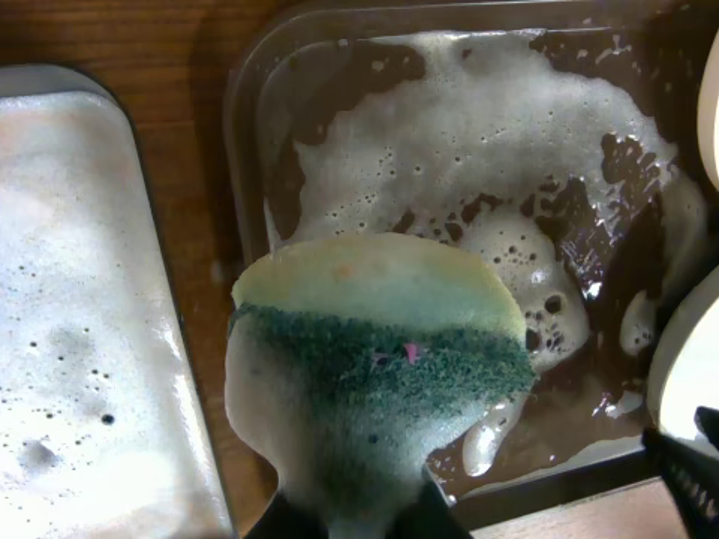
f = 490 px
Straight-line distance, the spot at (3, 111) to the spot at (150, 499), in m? 0.198m
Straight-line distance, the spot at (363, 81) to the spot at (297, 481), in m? 0.189m
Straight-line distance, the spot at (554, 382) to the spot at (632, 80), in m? 0.176m
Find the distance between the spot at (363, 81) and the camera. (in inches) 8.6in
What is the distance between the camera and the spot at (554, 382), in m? 0.298m
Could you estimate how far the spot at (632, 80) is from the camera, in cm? 25.0cm
